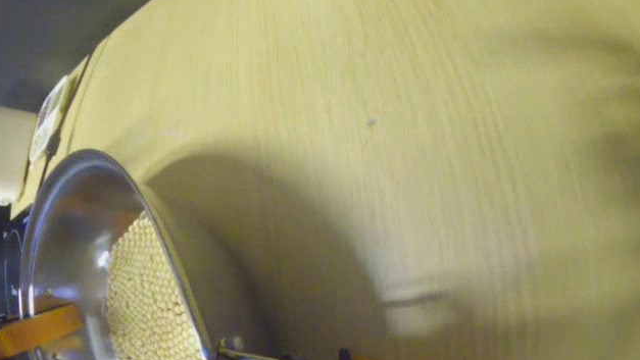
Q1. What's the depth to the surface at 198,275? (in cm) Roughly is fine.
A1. I'd say 11 cm.

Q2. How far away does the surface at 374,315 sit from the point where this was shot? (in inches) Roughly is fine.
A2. Roughly 5 in.

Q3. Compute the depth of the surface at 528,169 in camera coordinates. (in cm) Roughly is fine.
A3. Depth: 12 cm.

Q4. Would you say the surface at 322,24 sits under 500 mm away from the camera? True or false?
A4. true

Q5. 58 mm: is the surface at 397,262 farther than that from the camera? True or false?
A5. true

